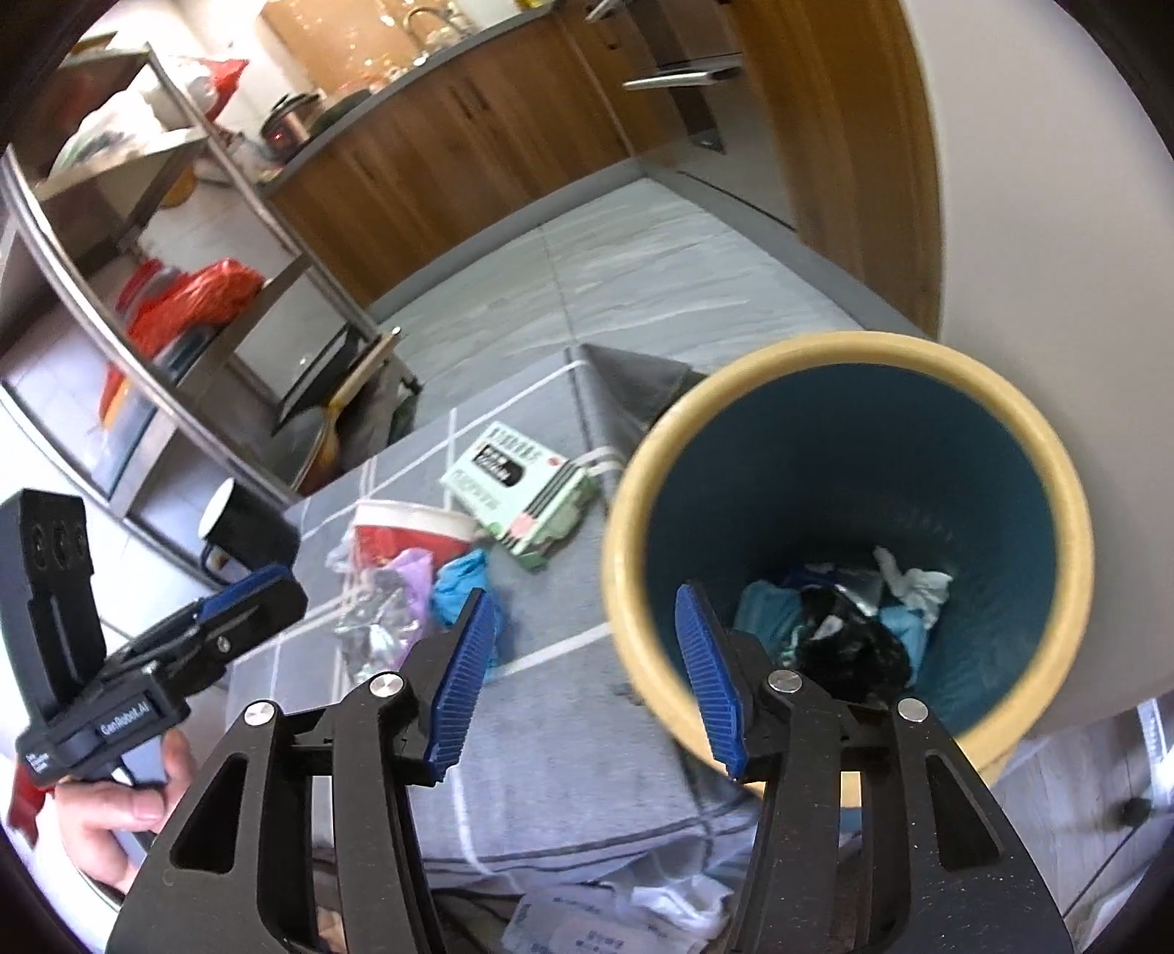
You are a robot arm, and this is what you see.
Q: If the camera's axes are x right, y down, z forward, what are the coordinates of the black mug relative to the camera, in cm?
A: (-37.9, 4.8, 38.9)
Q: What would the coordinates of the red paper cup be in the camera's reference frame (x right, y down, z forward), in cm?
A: (-12.7, 3.0, 29.5)
